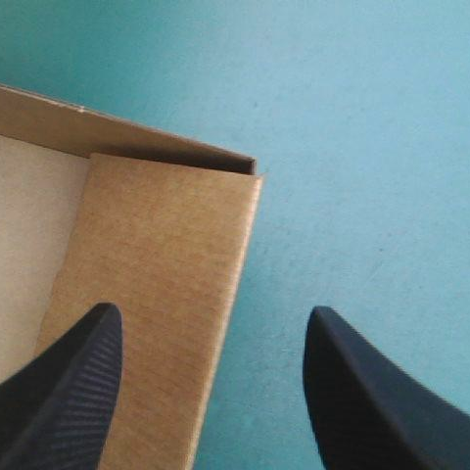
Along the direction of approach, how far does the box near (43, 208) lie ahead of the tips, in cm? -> 15.4 cm more.
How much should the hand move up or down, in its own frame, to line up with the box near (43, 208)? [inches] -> Shift 0.9 in down.
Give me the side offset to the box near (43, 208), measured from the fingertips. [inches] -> Approximately 3.7 in to the left.
